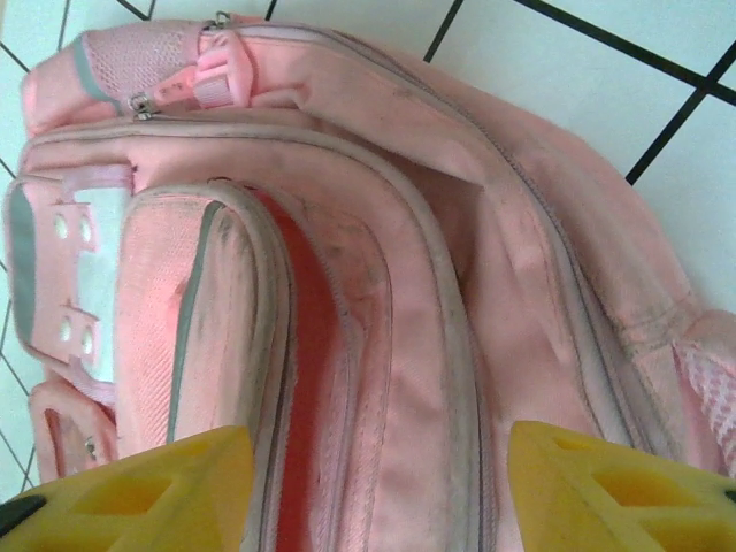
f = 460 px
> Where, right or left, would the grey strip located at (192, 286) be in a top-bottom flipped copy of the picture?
left
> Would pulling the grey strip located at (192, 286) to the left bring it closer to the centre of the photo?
no
